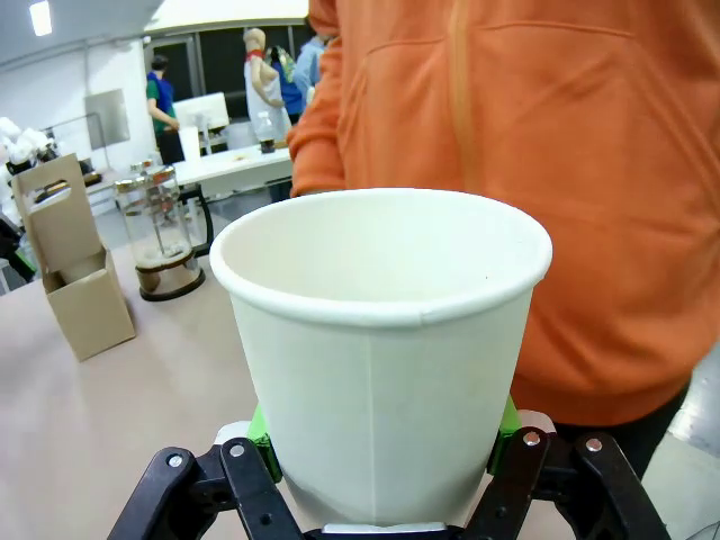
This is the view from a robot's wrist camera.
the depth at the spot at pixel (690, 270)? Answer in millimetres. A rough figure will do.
199
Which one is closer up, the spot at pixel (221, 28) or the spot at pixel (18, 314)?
spot at pixel (18, 314)
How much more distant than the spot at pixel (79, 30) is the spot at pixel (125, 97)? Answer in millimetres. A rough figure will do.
1354
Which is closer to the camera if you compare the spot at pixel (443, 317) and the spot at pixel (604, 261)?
spot at pixel (443, 317)
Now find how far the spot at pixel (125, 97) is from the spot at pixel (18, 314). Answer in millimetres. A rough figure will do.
5893
